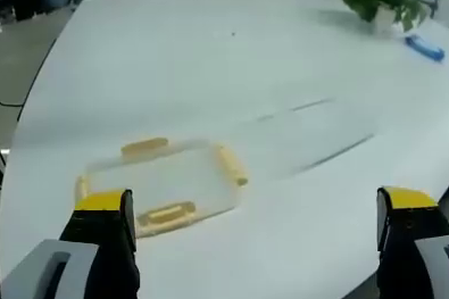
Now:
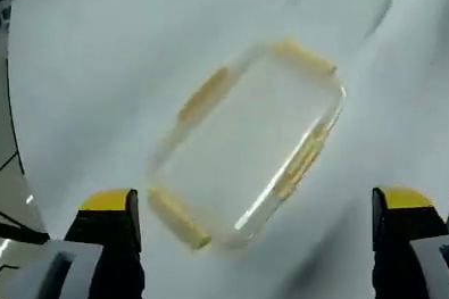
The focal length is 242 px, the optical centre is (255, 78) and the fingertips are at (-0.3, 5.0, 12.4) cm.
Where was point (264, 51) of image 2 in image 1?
[205, 146]
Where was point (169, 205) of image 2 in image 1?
[85, 191]
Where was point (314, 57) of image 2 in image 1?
[233, 168]
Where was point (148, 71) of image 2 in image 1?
[128, 114]
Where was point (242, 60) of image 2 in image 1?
[185, 143]
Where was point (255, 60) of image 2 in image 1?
[194, 148]
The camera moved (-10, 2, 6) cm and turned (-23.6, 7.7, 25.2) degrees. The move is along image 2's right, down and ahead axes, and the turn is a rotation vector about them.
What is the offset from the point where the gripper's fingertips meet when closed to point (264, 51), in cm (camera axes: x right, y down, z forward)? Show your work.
Match in image 1: (205, 146)
Lens distortion: small
Corrected for the turn = (205, 146) rotated by (23.6, -7.7, -25.2) degrees = (186, 70)
Shift in x = 186 − 264 = -78 px
Pixels from centre = 186 − 255 = -69 px
Depth = (focal length × move right − pixels from centre × move ahead) ÷ shift = (242 × (-10) − (-69) × 6) ÷ (-78) = (-2420 − (-414)) ÷ (-78) = -2006 ÷ (-78) = 25.7 cm
Right of the camera = (x − centre x) × depth ÷ focal length = (264 − 255) × 25.7 ÷ 242 = 1.0 cm
Down from the camera = (y − centre y) × depth ÷ focal length = (51 − 78) × 25.7 ÷ 242 = -2.9 cm
From the fingertips = (right, down, depth) − fingertips = (1.0, -2.9, 25.7) − (-0.3, 5.0, 12.4) = (1.3, -7.9, 13.3) cm
Between the fingers? no
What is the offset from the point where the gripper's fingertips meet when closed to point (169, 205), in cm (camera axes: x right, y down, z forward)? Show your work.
Match in image 1: (85, 191)
Lens distortion: too large to triangulate
Depth by eye ≈ 17.3 cm
Right of the camera ≈ -7.1 cm
Down from the camera ≈ 10.6 cm
From the fingertips = (right, down, depth) − fingertips = (-7.1, 10.6, 17.3) − (-0.3, 5.0, 12.4) = (-6.8, 5.6, 4.9) cm
Between the fingers? no
